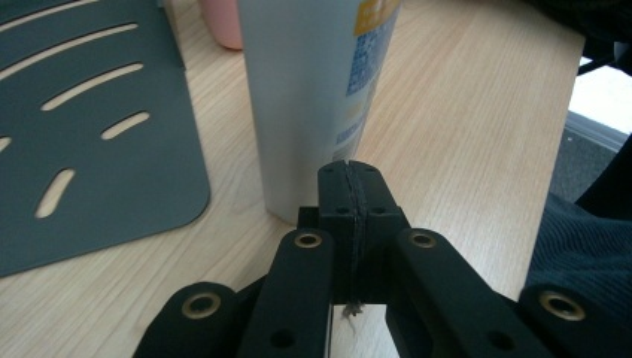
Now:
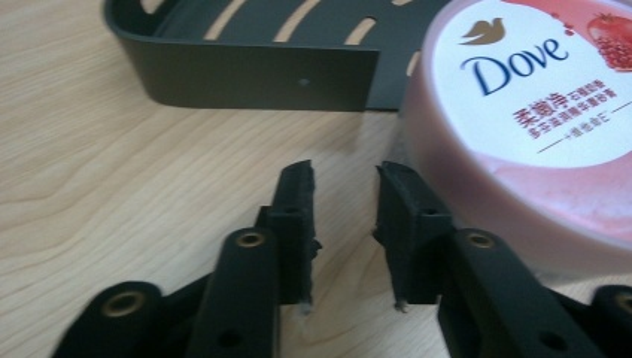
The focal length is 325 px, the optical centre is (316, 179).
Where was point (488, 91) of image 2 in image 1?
out of view
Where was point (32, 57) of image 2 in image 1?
out of view
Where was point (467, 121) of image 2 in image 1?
out of view
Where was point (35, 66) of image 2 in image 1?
out of view
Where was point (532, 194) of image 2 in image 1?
out of view
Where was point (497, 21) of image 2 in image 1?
out of view
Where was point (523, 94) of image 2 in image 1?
out of view
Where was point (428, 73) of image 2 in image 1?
out of view
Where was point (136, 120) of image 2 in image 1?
out of view
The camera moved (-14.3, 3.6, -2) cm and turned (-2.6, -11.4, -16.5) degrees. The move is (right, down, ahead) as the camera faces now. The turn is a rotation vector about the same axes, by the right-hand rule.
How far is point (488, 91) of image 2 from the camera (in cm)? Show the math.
Match in image 1: out of view, so can't triangulate
Depth ≈ 9.0 cm
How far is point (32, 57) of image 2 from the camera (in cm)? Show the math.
Match in image 1: out of view, so can't triangulate
Depth ≈ 18.1 cm
